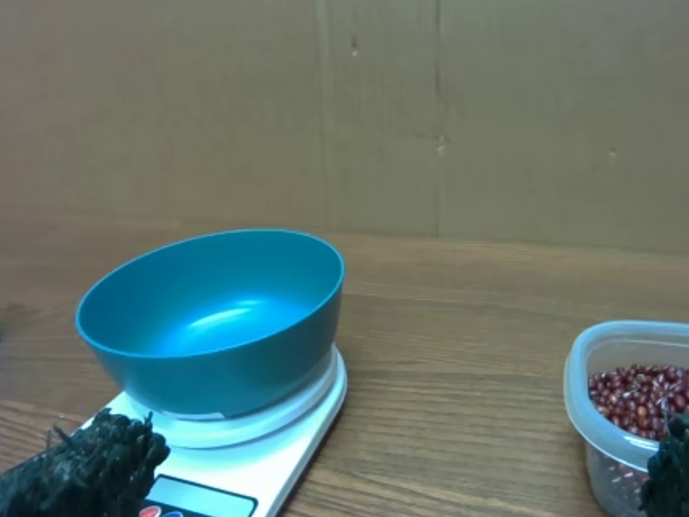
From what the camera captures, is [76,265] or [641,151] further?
[76,265]

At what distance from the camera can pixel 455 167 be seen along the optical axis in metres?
0.603

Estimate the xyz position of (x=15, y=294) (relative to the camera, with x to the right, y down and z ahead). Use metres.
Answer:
(-0.354, 0.039, 0.609)

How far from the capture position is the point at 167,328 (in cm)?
40.9

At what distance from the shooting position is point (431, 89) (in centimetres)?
57.9

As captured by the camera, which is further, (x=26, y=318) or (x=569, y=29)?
(x=26, y=318)

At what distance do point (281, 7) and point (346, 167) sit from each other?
198mm

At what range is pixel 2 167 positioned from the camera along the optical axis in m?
0.889

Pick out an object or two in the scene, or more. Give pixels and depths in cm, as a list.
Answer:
- empty teal-blue bowl [212, 323]: 42.2 cm
- brown cardboard wall [542, 95]: 53.4 cm
- white scale [228, 464]: 31.5 cm

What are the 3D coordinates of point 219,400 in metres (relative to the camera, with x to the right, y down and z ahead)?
(-0.069, 0.080, 0.302)

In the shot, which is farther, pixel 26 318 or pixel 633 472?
pixel 26 318

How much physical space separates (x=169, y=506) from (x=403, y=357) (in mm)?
202

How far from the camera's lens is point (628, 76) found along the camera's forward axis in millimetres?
494

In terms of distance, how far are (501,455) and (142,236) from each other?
57.4 centimetres

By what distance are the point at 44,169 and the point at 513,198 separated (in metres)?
0.710

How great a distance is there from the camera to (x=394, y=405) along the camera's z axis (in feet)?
1.239

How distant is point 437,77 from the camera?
1.875 ft

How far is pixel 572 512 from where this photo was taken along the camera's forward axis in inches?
10.97
